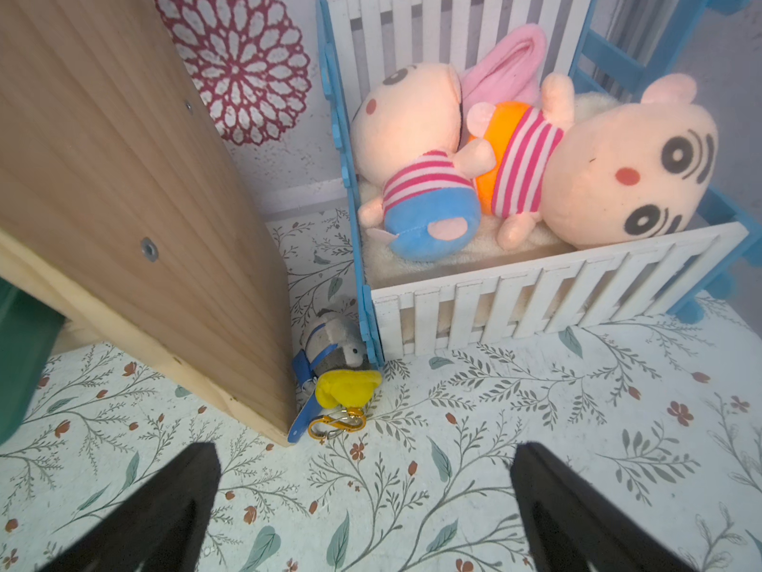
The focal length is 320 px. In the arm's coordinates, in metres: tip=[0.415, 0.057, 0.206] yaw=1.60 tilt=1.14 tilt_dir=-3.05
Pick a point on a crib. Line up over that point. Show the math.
Crib: at (615, 282)
Spot straight below the gripper: (401, 518)
Error right in the image ≈ 0.180 m
Error up in the image ≈ 0.137 m
Image right, in the arm's axes = (cos(yaw), sin(yaw)) = (cos(1.60), sin(1.60)) = (-0.029, 1.000)
Image up, in the arm's axes = (-sin(yaw), cos(yaw)) = (-1.000, -0.029)
Move = error right × image right + error up × image up = 0.180 × (-0.029, 1.000) + 0.137 × (-1.000, -0.029) = (-0.142, 0.176) m
Goal = tip + move = (0.415, 0.057) + (-0.142, 0.176) = (0.273, 0.233) m
Length of the move = √((-0.142)² + 0.176²) = 0.226 m
Lined up to begin with (within 0.02 m)? 0.226 ≥ 0.02, so no
